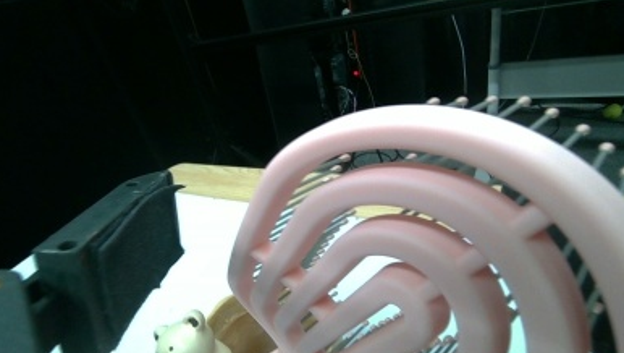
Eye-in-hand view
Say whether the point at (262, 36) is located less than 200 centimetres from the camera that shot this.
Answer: yes
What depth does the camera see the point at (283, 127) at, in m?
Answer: approx. 1.467 metres
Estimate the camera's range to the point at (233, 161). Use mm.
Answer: approx. 1534 millimetres
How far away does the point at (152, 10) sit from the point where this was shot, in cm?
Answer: approx. 126.1 centimetres
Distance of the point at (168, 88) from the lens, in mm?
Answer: approx. 1379 millimetres
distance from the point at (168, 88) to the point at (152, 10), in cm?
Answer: approx. 28.0 centimetres
